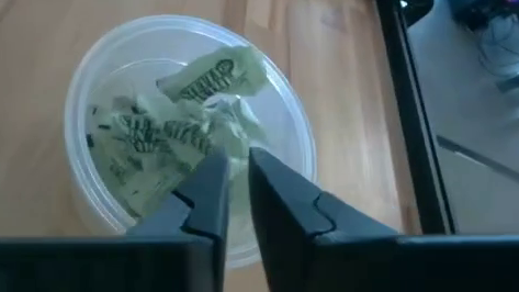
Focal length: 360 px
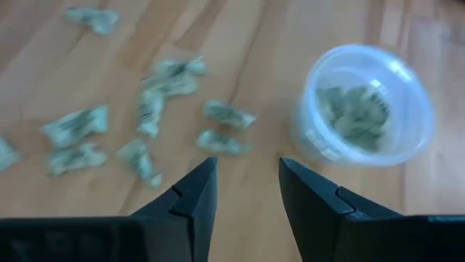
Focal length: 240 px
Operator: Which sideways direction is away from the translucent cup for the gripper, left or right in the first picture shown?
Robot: right
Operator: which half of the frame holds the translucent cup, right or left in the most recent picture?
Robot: right
